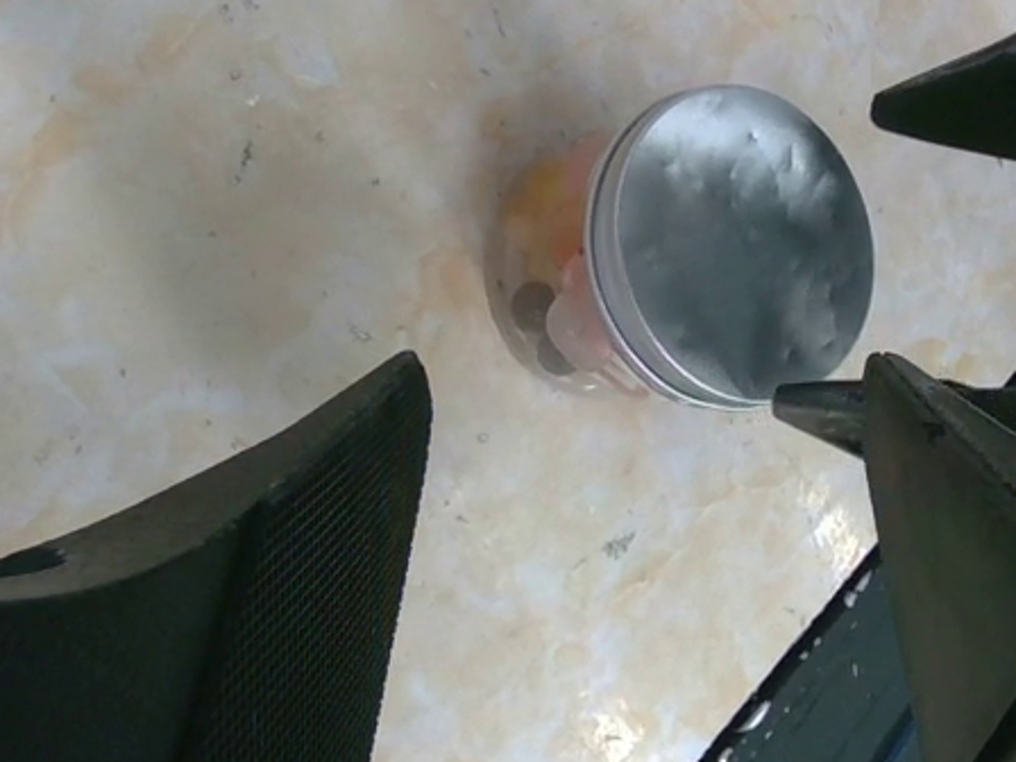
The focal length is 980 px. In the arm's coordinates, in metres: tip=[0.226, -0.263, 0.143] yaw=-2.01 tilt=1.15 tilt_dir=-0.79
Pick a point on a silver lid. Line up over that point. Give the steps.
Silver lid: at (726, 223)
Where the gripper would land: (333, 390)
Gap right in the picture ≈ 0.071 m
Gap up in the picture ≈ 0.041 m
Picture right, in the arm's axes = (cos(yaw), sin(yaw)) = (cos(-2.01), sin(-2.01)) = (-0.425, -0.905)
Picture up, in the arm's axes = (-sin(yaw), cos(yaw)) = (0.905, -0.425)
Move = gap right × picture right + gap up × picture up = 0.071 × (-0.425, -0.905) + 0.041 × (0.905, -0.425) = (0.007, -0.082) m
Target = tip + move = (0.226, -0.263) + (0.007, -0.082) = (0.233, -0.345) m
Length of the move = √(0.007² + (-0.082)²) = 0.082 m
Already lined up (within 0.02 m)? 0.082 ≥ 0.02, so no
